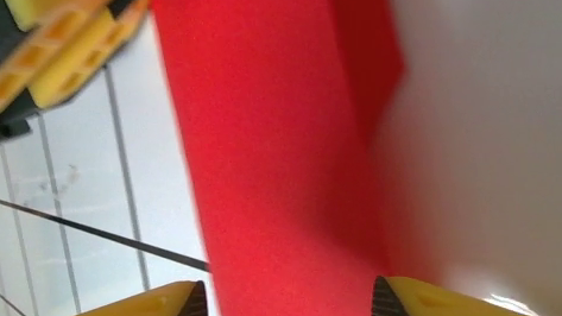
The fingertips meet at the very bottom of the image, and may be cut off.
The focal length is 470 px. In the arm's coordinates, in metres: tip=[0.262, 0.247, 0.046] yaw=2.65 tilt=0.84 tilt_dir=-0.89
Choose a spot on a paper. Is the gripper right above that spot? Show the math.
Paper: pixel (257, 113)
Where the gripper would land: (363, 263)
Offset right in the picture ~ -0.032 m
Offset up in the picture ~ 0.033 m
Picture right, in the arm's axes = (cos(yaw), sin(yaw)) = (cos(2.65), sin(2.65)) = (-0.882, 0.472)
Picture up, in the arm's axes = (-sin(yaw), cos(yaw)) = (-0.472, -0.882)
Move = offset right * picture right + offset up * picture up = -0.032 * (-0.882, 0.472) + 0.033 * (-0.472, -0.882) = (0.013, -0.044) m
Goal = tip + move = (0.262, 0.247) + (0.013, -0.044) = (0.275, 0.203) m
Length of the move = sqrt(0.013**2 + (-0.044)**2) = 0.046 m
Lined up (within 0.02 m)? 0.046 >= 0.02, so no
